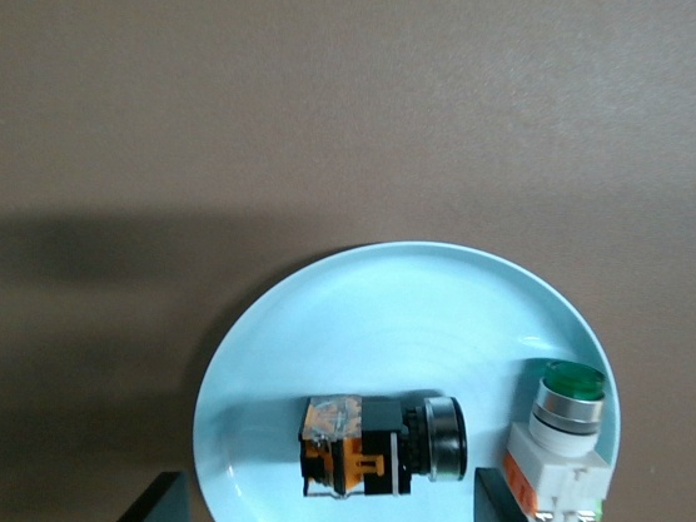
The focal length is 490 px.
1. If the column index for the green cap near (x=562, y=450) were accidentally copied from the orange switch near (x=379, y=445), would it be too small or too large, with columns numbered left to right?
Too small
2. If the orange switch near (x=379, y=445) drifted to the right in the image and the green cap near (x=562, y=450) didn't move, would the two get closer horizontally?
Yes
